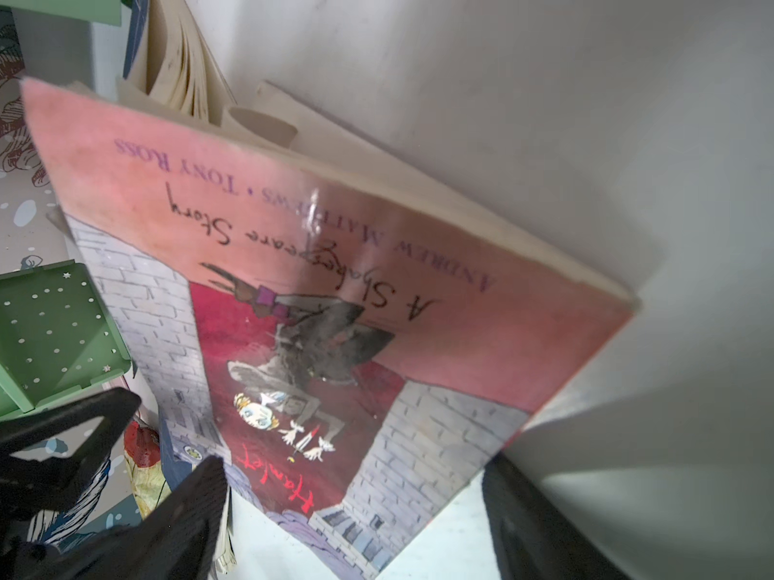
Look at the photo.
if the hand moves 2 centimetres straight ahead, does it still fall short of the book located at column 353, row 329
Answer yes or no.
No.
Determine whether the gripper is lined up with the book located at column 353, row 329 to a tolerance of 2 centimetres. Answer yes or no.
No.
